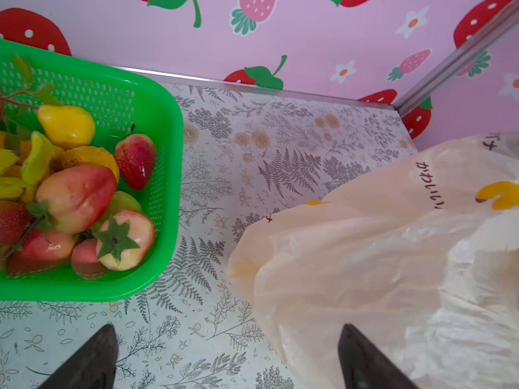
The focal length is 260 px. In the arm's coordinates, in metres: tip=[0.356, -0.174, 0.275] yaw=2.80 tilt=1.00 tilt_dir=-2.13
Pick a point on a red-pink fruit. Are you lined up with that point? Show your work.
Red-pink fruit: pixel (137, 155)
Going straight down, the gripper lands at: (158, 343)
Offset right in the image ≈ -0.059 m
Offset up in the image ≈ 0.208 m
Image right, in the arm's axes = (cos(yaw), sin(yaw)) = (cos(2.80), sin(2.80)) = (-0.942, 0.335)
Image up, in the arm's axes = (-sin(yaw), cos(yaw)) = (-0.335, -0.942)
Move = offset right × image right + offset up × image up = -0.059 × (-0.942, 0.335) + 0.208 × (-0.335, -0.942) = (-0.014, -0.216) m
New position = tip + move = (0.356, -0.174) + (-0.014, -0.216) = (0.342, -0.390) m
Length of the move = √((-0.014)² + (-0.216)²) = 0.216 m
Lined up (within 0.02 m)? 0.216 ≥ 0.02, so no
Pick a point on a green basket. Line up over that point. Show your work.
Green basket: pixel (121, 97)
Going straight down, the gripper lands at: (158, 343)
Offset right in the image ≈ -0.091 m
Offset up in the image ≈ 0.279 m
Image right, in the arm's axes = (cos(yaw), sin(yaw)) = (cos(2.80), sin(2.80)) = (-0.942, 0.335)
Image up, in the arm's axes = (-sin(yaw), cos(yaw)) = (-0.335, -0.942)
Move = offset right × image right + offset up × image up = -0.091 × (-0.942, 0.335) + 0.279 × (-0.335, -0.942) = (-0.008, -0.293) m
New position = tip + move = (0.356, -0.174) + (-0.008, -0.293) = (0.348, -0.467) m
Length of the move = √((-0.008)² + (-0.293)²) = 0.293 m
Lined up to begin with (within 0.02 m)? 0.293 ≥ 0.02, so no
